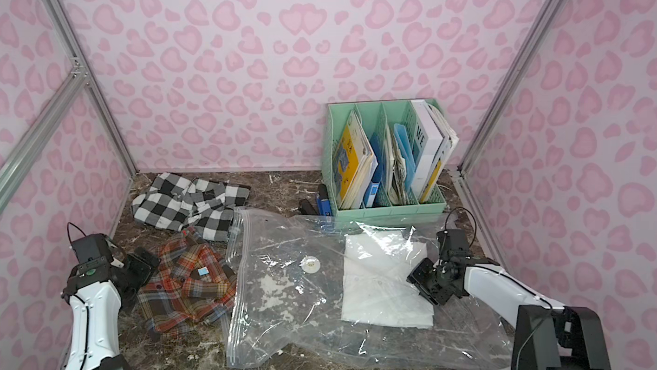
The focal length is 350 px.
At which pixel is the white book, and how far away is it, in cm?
(427, 165), 101.1 cm
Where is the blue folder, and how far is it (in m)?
(404, 147), 0.946 m
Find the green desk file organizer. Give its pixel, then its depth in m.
(378, 158), 0.903 m
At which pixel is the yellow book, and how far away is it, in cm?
(355, 162), 95.6 cm
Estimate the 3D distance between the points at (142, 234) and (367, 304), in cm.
69.2
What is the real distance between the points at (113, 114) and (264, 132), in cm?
47.7
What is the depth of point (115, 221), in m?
1.155
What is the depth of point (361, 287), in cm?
92.6
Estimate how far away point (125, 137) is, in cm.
116.5
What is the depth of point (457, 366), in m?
0.812
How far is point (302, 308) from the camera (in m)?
0.912
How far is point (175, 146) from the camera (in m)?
1.201
